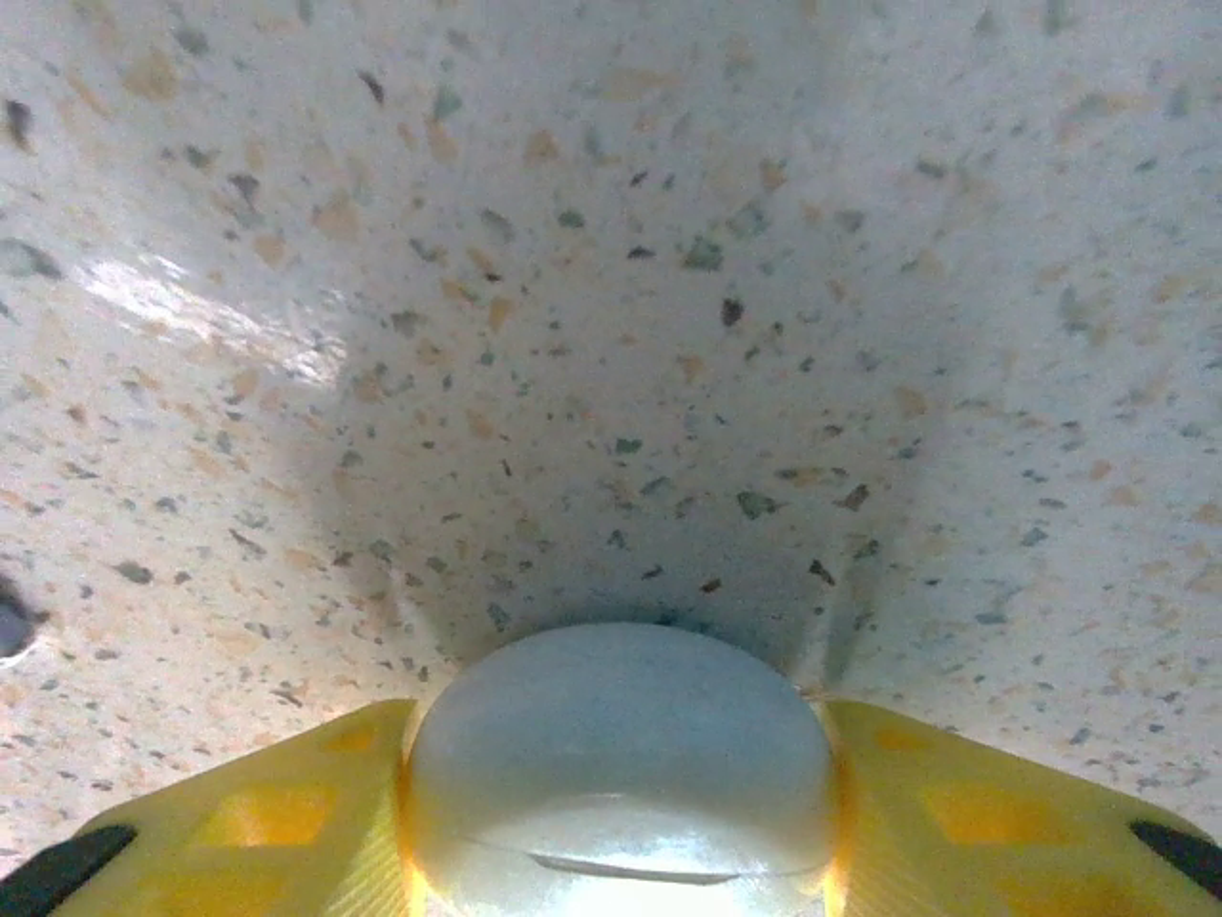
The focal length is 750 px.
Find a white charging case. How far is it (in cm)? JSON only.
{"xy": [608, 768], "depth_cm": 7.0}
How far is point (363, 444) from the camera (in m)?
0.07
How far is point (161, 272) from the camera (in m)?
0.07
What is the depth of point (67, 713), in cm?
10.0
